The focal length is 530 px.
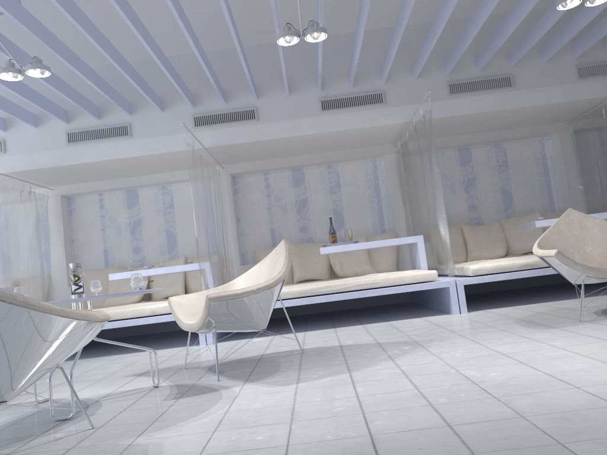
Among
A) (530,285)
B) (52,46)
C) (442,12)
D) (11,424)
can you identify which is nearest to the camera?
(11,424)

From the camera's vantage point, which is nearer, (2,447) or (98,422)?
(2,447)

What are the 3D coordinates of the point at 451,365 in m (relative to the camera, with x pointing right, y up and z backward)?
(0.71, -0.66, -2.50)

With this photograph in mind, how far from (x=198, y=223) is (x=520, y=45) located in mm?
3718

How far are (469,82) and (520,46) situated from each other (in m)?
0.59

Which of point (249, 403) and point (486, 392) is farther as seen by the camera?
point (249, 403)

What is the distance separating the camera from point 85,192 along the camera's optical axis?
675 centimetres

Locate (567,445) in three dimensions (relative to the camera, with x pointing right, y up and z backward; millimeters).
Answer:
(678, -561, -1350)

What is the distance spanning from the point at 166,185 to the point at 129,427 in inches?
203

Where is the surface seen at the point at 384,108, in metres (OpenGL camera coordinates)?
(0.88, 1.29, -5.72)

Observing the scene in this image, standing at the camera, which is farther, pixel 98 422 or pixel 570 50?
pixel 570 50

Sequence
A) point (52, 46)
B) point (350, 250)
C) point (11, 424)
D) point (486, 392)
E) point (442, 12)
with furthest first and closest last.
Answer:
1. point (350, 250)
2. point (442, 12)
3. point (52, 46)
4. point (11, 424)
5. point (486, 392)

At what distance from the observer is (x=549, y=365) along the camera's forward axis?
7.41 feet

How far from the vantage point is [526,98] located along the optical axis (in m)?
5.69

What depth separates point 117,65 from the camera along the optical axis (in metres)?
4.46

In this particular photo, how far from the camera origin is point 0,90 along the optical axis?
584 cm

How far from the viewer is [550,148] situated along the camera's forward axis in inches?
270

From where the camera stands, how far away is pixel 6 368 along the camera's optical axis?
174 cm

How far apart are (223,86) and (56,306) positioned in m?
4.39

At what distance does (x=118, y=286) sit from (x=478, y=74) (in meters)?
4.85

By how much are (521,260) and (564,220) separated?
0.70 meters

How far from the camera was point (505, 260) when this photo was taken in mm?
4740

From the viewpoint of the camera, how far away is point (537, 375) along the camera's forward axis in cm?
210
